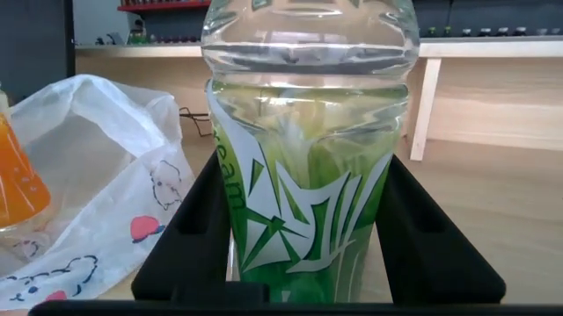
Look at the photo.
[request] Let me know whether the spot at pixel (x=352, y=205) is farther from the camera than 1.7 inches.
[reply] Yes
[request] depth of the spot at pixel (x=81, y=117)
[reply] About 16.6 inches
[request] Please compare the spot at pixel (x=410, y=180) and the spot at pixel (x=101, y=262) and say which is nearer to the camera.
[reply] The spot at pixel (x=410, y=180)
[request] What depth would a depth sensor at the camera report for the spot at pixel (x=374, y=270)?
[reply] About 10.3 inches
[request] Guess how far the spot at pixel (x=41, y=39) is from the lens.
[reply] About 19.2 inches
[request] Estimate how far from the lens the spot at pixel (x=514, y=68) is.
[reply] About 17.5 inches
